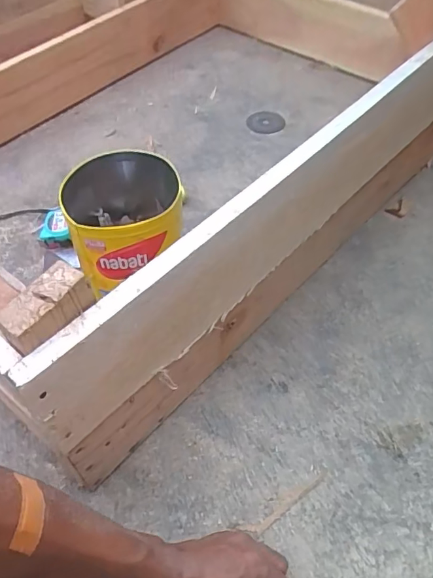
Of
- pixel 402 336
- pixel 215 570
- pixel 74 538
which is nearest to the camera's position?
pixel 74 538

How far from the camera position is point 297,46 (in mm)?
1180

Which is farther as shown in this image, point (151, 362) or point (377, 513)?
point (377, 513)

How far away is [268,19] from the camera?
1.17 m

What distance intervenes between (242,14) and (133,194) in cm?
69.5

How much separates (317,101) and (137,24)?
0.41 m

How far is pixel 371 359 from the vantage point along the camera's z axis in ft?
2.04

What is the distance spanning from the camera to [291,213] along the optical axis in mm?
516

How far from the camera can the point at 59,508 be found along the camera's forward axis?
316 millimetres

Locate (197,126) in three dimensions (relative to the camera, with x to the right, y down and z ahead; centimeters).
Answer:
(-4.0, -31.3, 95.9)

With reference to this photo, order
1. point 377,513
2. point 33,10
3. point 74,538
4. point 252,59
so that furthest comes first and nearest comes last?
point 252,59
point 33,10
point 377,513
point 74,538

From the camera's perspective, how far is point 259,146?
925 mm

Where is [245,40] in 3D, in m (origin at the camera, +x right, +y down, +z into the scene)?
(0.064, -0.579, 1.193)

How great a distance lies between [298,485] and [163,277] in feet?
0.97

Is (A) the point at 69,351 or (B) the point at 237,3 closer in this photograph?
(A) the point at 69,351

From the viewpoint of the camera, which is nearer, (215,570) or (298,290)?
(215,570)

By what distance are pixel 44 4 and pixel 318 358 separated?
87.1 cm

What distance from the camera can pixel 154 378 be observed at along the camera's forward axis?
465mm

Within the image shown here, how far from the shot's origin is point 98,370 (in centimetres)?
37.7

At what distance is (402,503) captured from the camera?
50.6 centimetres

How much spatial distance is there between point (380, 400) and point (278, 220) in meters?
0.26

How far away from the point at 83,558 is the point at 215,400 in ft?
0.92

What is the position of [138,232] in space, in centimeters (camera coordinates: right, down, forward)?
(-9.1, -6.3, 55.1)
